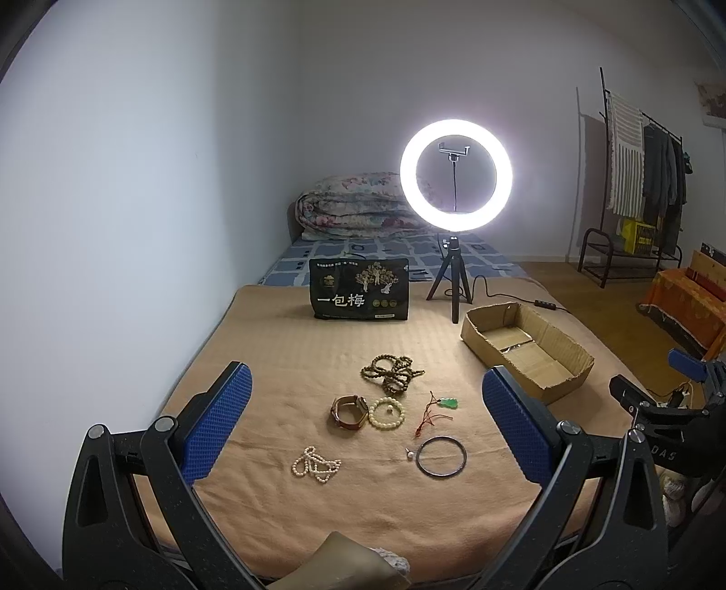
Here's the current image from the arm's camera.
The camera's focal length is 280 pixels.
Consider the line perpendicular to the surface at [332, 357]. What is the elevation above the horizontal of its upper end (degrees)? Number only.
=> 90
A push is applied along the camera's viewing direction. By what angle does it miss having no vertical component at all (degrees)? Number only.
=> 26
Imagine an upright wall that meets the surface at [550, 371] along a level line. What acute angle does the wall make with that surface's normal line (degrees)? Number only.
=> 3
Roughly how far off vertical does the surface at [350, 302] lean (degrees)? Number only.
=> 14
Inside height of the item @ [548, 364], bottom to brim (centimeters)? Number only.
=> 5.7
